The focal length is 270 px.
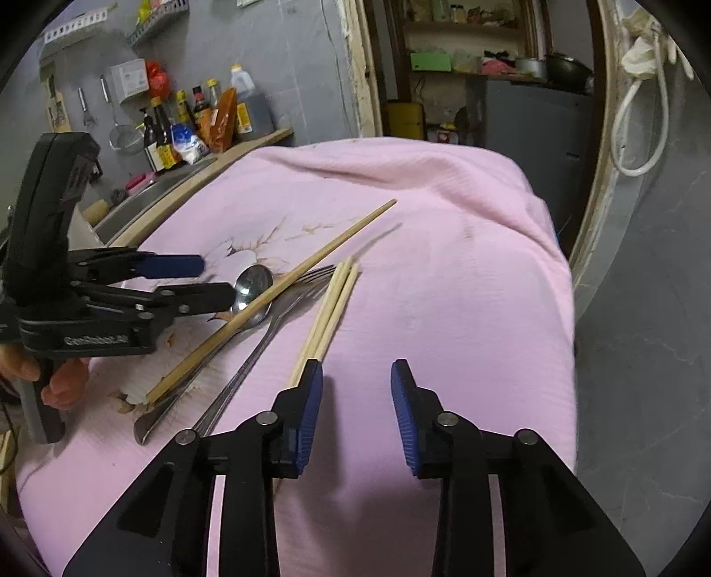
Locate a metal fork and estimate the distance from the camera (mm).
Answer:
(285, 306), 177 mm

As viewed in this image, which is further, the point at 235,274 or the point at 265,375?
the point at 235,274

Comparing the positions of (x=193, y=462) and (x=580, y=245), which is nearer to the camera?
(x=193, y=462)

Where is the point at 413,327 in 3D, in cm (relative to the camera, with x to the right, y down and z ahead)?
(3.4, 1.7, 15.0)

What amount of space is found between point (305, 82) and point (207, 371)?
2.518ft

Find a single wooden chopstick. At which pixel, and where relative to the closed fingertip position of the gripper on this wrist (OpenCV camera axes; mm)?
(286, 280), offset (-45, -47, 50)

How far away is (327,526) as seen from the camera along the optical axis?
3.29 inches

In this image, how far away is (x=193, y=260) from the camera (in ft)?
0.63

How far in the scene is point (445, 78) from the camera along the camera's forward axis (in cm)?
130.0

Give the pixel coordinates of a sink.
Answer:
(147,195)

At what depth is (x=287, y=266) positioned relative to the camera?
210mm

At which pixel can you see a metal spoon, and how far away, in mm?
(253,284), 178 mm

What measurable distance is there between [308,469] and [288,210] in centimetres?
24.0

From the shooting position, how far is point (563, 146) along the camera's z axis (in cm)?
70.9

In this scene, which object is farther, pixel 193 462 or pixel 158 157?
pixel 158 157

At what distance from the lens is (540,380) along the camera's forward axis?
0.352 ft

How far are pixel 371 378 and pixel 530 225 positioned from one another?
0.561 ft

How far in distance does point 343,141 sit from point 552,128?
3.024ft

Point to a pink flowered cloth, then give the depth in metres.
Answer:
(445, 266), 0.178 metres

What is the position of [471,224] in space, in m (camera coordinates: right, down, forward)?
(0.096, -0.058, 0.202)

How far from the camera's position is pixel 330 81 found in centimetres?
56.4

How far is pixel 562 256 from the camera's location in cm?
17.1
